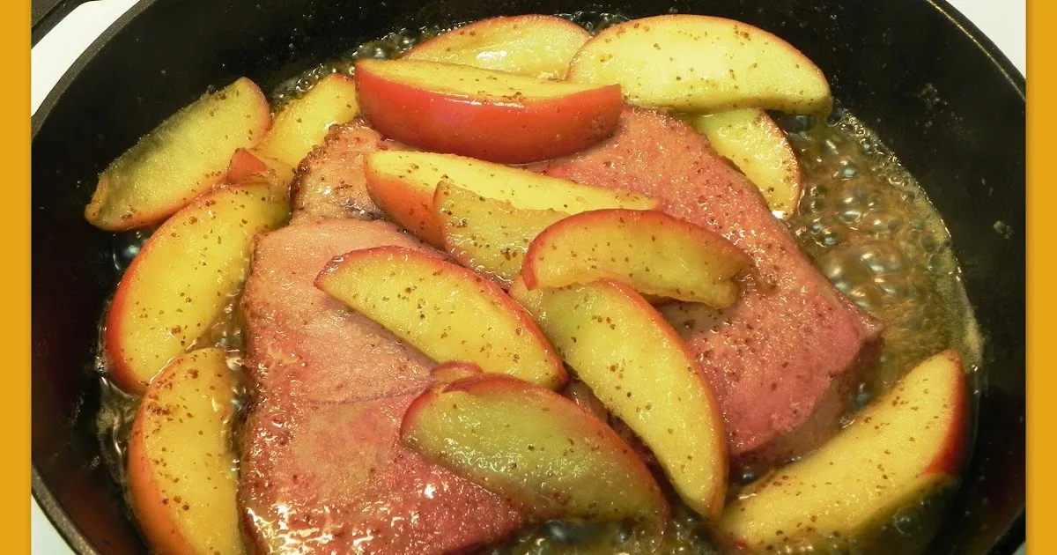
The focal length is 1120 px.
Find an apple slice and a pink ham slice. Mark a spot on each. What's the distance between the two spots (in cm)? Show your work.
Apple slice: at (477, 178), depth ≈ 29.1 cm
Pink ham slice: at (765, 328), depth ≈ 27.8 cm
Gap in the image plane ≈ 8.1 cm
Depth gap = 29.1 − 27.8 = 1.3 cm
Total distance = √(gap in the image plane² + depth gap²) = √(8.1² + 1.3²) = 8.2 cm
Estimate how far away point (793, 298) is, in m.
0.282
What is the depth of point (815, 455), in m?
0.271
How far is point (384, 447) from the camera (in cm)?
26.2
